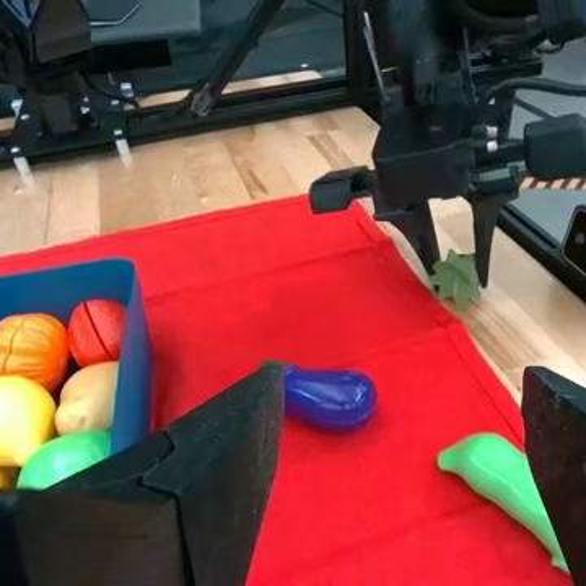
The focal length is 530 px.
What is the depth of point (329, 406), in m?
0.28
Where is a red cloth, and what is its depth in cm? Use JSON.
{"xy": [280, 284], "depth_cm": 40.3}
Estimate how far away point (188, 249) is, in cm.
44.6
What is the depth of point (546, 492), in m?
0.09
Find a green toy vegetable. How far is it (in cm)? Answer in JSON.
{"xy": [484, 458], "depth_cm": 25.2}
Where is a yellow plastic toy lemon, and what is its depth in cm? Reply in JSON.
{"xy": [5, 414], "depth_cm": 25.9}
